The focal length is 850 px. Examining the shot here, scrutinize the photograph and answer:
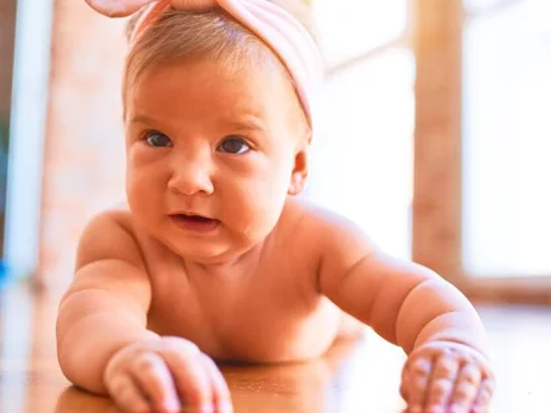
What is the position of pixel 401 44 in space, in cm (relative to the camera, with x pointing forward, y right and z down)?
(405, 60, -77)

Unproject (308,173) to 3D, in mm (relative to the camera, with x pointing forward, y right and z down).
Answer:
(1102, 43, -43)

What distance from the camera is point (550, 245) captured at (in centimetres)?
297

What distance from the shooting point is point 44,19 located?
19.0 ft

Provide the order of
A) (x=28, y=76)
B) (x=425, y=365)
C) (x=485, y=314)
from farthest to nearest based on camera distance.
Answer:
(x=28, y=76) → (x=485, y=314) → (x=425, y=365)

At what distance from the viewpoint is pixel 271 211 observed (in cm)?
97

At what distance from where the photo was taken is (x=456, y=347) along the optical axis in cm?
75

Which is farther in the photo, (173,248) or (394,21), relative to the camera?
(394,21)

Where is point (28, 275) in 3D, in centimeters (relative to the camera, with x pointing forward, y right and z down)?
(574, -166, 46)

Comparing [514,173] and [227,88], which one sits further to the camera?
[514,173]

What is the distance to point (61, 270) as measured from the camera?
5.27m

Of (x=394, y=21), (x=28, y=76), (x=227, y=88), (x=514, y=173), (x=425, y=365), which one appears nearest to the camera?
(x=425, y=365)

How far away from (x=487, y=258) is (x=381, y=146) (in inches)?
48.2

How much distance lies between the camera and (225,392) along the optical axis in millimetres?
692

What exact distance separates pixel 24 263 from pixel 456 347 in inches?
217

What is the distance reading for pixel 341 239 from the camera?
3.54 ft

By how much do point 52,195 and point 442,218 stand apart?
262cm

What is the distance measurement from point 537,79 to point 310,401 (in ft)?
8.29

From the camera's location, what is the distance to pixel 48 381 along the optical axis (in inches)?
35.2

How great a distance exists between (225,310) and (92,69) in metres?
4.35

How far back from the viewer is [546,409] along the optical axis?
0.75 m

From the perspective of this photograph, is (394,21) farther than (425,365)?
Yes

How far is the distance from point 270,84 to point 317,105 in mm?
146
